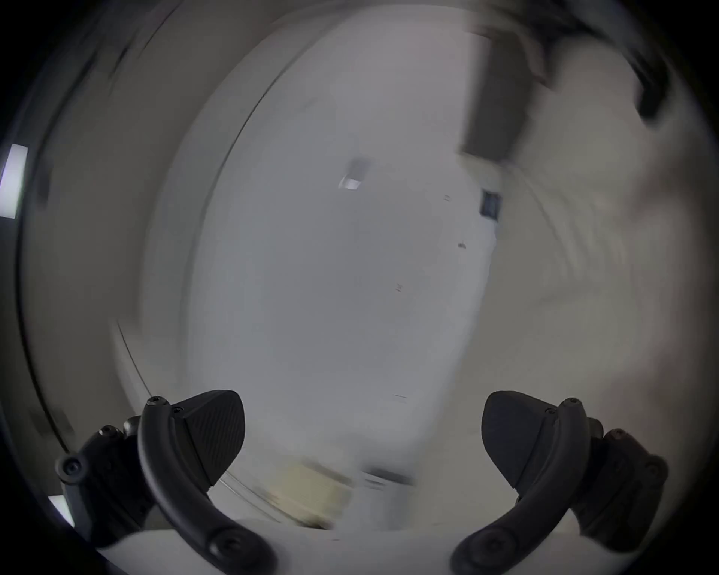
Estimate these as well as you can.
I need to know which of point (436,373) and point (317,266) is farther from the camera. Reply in plain English.
It would be point (317,266).

Can you tell how far point (390,428) is from the camera in m? Reply in plain English.
Around 1.20 m.

If I'm looking through this camera, how far away is point (381,294) in m? Reply in plain English.
1.25 m from the camera.

2 m: is point (434,439) farther than that from the camera? Answer yes or no.
No

Estimate the distance between the camera and point (240,299). Give it in m. Reply in plain English.
1.61 m or so.

Is the gap between the camera and point (217,171) smaller than 4 m? Answer yes or no.
Yes

Based on this photo, what's the distance between point (381,294) and point (390,428) in m? Reply in plain English.
Somewhere around 0.89 m.

Estimate how far point (240,299) lies from point (217,171) in the physical scene. Give it in m. Reply in plain English.
Looks like 1.61 m.

